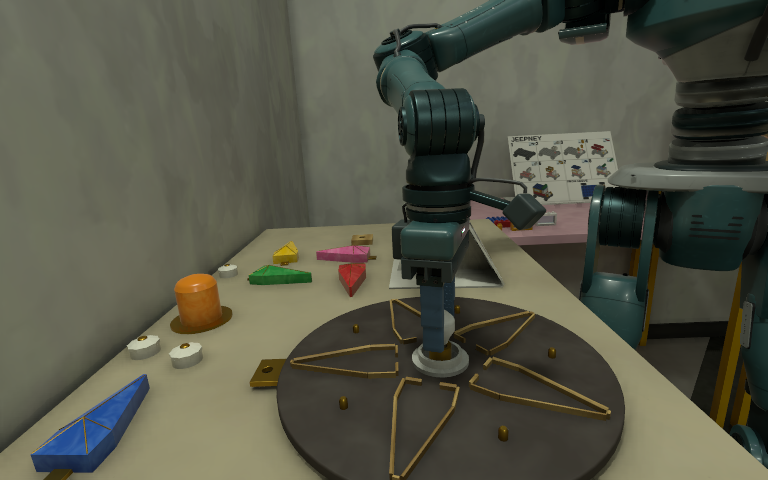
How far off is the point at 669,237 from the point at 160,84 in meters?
0.899

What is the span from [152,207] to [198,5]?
0.469 metres

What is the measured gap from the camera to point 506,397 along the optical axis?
1.215ft

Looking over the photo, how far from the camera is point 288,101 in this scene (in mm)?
1538

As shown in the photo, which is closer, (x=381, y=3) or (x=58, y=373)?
(x=58, y=373)

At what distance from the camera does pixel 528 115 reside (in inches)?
66.86

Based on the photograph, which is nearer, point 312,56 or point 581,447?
point 581,447

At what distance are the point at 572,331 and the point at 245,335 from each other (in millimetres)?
434

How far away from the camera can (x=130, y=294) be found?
1.860ft

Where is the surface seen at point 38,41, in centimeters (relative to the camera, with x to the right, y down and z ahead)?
(-37.5, -21.5, 43.5)

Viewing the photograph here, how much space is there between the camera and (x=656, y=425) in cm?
35.3

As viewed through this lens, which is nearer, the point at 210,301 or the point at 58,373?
the point at 58,373

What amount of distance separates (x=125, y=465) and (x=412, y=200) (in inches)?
13.22

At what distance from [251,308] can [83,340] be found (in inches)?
8.47

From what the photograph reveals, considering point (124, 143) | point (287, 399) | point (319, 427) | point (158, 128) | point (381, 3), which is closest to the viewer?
point (319, 427)

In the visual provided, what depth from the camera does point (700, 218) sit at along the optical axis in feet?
2.105

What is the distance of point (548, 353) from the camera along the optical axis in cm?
43.7

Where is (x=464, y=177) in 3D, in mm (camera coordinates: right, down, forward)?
(73, -57, 362)

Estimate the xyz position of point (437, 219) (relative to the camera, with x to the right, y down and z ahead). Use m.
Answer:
(0.049, -0.019, 0.366)

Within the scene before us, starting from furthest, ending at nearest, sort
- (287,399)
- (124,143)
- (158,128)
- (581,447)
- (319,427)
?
(158,128), (124,143), (287,399), (319,427), (581,447)

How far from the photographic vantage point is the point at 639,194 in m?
0.722

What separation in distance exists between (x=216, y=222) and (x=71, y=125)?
1.294 feet

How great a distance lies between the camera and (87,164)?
0.497m
